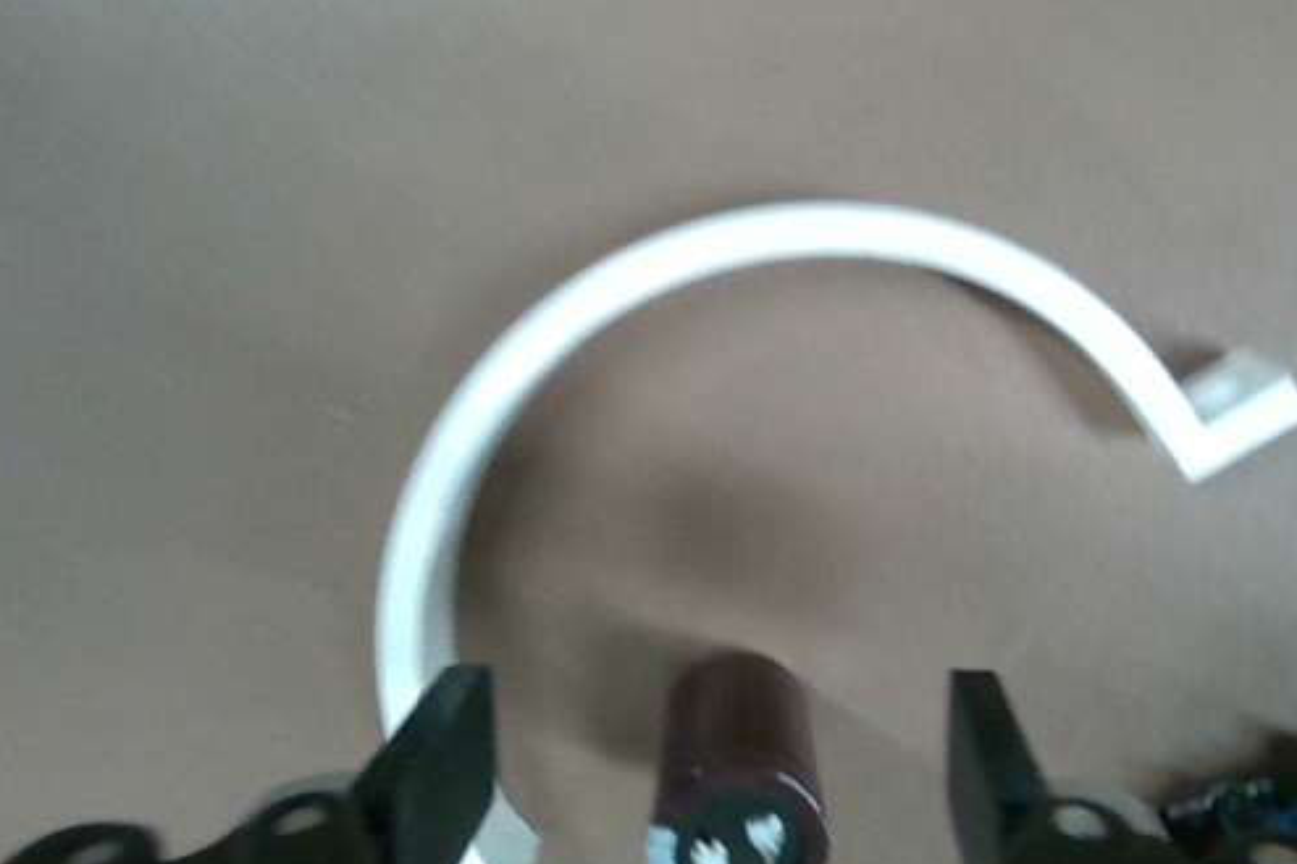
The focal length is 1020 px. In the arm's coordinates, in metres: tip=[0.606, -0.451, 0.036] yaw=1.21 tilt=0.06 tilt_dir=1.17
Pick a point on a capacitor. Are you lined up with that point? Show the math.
Capacitor: at (736, 836)
Where the gripper would land: (719, 722)
Gap right in the image ≈ 0.003 m
Gap up in the image ≈ -0.013 m
Image right, in the arm's axes = (cos(yaw), sin(yaw)) = (cos(1.21), sin(1.21)) = (0.353, 0.936)
Image up, in the arm's axes = (-sin(yaw), cos(yaw)) = (-0.936, 0.353)
Move = gap right × image right + gap up × image up = 0.003 × (0.353, 0.936) + (-0.013) × (-0.936, 0.353) = (0.013, -0.002) m
Target = tip + move = (0.606, -0.451) + (0.013, -0.002) = (0.619, -0.453) m
Distance to move = √(0.013² + (-0.002)²) = 0.013 m
Lined up (within 0.02 m)? 0.013 < 0.02, so yes
